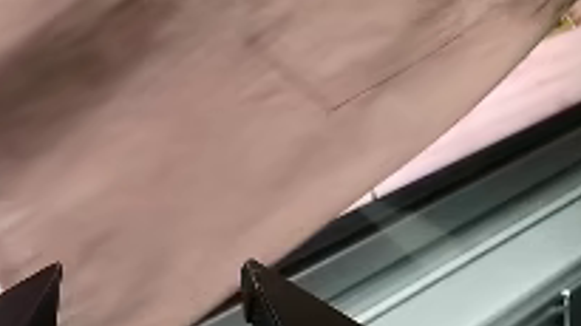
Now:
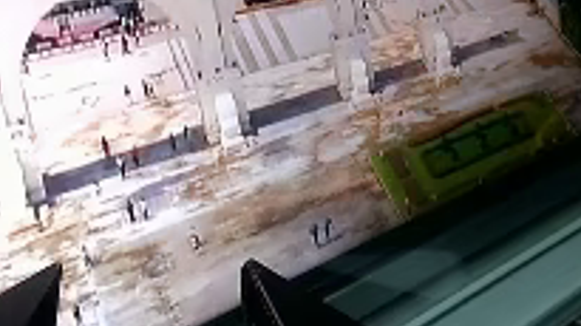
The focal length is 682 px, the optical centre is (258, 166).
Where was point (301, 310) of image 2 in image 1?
on the gripper
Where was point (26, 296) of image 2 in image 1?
on the gripper
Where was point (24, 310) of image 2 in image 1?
on the gripper
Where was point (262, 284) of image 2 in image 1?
on the gripper
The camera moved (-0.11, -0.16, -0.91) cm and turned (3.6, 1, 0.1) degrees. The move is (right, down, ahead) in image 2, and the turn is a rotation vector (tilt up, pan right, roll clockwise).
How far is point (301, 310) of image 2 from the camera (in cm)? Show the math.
Same point in image 1: it moves with the camera, so can't triangulate
Depth ≈ 13.1 cm
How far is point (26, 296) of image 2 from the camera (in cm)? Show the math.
Same point in image 1: it moves with the camera, so can't triangulate
Depth ≈ 13.7 cm
